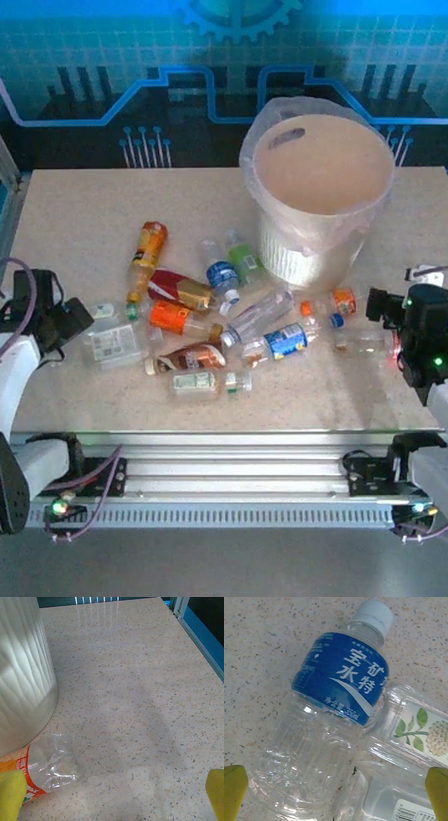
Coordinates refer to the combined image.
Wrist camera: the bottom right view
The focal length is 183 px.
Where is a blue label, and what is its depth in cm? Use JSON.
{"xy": [333, 690], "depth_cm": 11.1}
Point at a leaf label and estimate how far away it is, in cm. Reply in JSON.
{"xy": [432, 737], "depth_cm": 12.6}
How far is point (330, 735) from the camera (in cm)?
17.3
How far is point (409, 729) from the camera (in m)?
0.12
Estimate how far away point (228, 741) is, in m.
0.16
